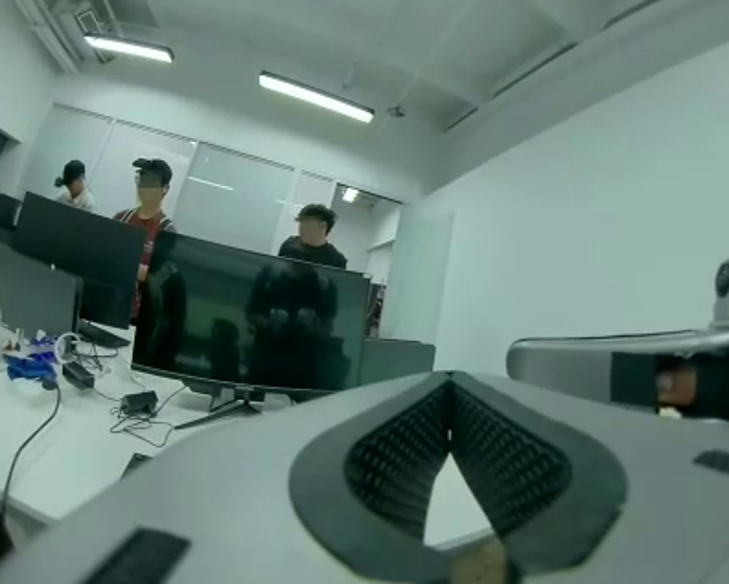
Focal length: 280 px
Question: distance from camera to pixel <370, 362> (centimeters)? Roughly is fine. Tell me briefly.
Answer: From the viewpoint of this photo, pixel <370, 362> is 96 cm away.

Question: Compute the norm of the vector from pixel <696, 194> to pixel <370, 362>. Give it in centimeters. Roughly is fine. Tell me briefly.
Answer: Measured in 3D, the distance from pixel <696, 194> to pixel <370, 362> is 156 cm.

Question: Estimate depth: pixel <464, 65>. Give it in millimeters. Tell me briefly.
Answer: Seen from the camera, pixel <464, 65> lies at a depth of 2055 mm.

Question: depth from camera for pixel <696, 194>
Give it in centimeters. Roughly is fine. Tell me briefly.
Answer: Looking through the camera, pixel <696, 194> is about 60 cm away.

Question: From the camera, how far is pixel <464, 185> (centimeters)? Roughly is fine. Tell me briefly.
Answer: Pixel <464, 185> has a depth from the camera of 240 cm.

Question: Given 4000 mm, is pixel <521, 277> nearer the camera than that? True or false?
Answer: True

